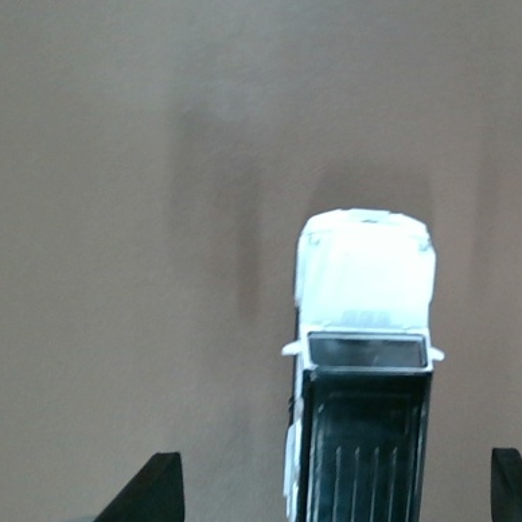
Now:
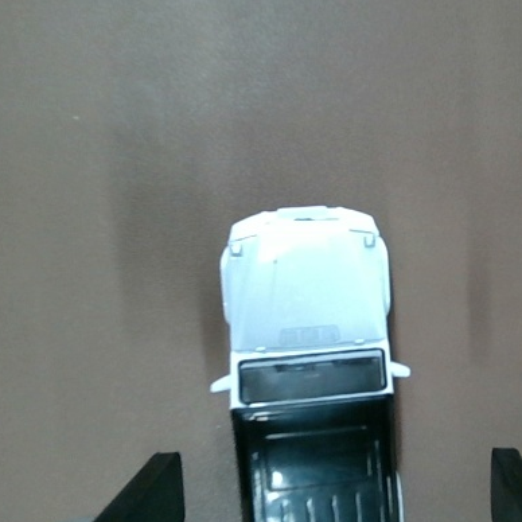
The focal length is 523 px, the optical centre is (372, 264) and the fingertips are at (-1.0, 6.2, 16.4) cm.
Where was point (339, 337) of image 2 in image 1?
[390, 321]
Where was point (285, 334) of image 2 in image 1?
[347, 314]
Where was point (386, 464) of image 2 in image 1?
[417, 430]
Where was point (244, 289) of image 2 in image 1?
[318, 274]
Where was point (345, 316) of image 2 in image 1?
[396, 306]
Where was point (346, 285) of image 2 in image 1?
[397, 279]
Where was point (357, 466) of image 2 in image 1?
[397, 426]
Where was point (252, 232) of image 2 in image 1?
[327, 226]
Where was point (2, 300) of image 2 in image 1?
[75, 268]
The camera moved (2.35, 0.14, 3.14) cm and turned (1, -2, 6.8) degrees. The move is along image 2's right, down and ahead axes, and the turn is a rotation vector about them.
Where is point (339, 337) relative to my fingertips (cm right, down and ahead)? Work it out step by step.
In image 1: (390, 321)
Lens distortion: small
With the camera's turn undone = (390, 321) rotated by (-1, 2, -6.8) degrees = (416, 327)
Disparity in x = 416 - 339 = 77 px
Pixels from centre = 416 - 372 = 44 px
Depth = (focal length * move right - pixels from centre * move ahead) / disparity = (523 * 2.35 - 44 * 3.14) / 77 = (1229.05 - 138.16) / 77 = 1090.89 / 77 = 14.2 cm
Right of the camera = (x - centre x) * depth / focal length = (339 - 372) * 14.2 / 523 = -0.9 cm
Down from the camera = (y - centre y) * depth / focal length = (337 - 264) * 14.2 / 523 = 2.0 cm
From the fingertips = (right, down, depth) - fingertips = (-0.9, 2.0, 14.2) - (-1.0, 6.2, 16.4) = (0.1, -4.2, -2.2) cm
Between the fingers? no
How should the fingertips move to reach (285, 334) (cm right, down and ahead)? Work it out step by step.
In image 1: (347, 314)
Lens distortion: small
With the camera's turn undone = (347, 314) rotated by (-1, 2, -6.8) degrees = (372, 325)
Disparity in x = 372 - 285 = 87 px
Pixels from centre = 372 - 372 = 0 px
Depth = (focal length * move right - pixels from centre * move ahead) / disparity = (523 * 2.35 - 0 * 3.14) / 87 = (1229.05 - 0) / 87 = 1229.05 / 87 = 14.1 cm
Right of the camera = (x - centre x) * depth / focal length = (285 - 372) * 14.1 / 523 = -2.3 cm
Down from the camera = (y - centre y) * depth / focal length = (334 - 264) * 14.1 / 523 = 1.9 cm
From the fingertips = (right, down, depth) - fingertips = (-2.3, 1.9, 14.1) - (-1.0, 6.2, 16.4) = (-1.3, -4.3, -2.3) cm
Between the fingers? no
